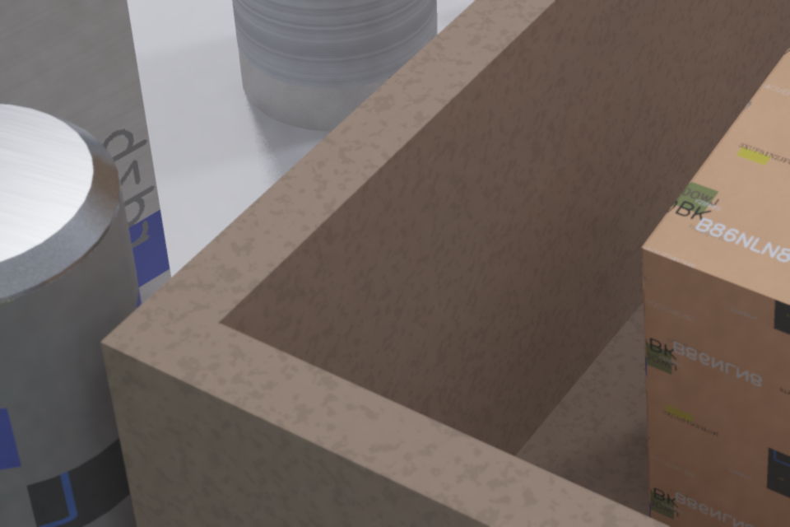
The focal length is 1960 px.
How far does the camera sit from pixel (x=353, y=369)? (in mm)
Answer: 368 mm.
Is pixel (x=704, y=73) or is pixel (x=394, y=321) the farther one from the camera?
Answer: Pixel (x=704, y=73).
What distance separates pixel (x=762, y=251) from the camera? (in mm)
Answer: 363 mm.
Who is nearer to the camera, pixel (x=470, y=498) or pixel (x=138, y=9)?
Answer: Pixel (x=470, y=498).
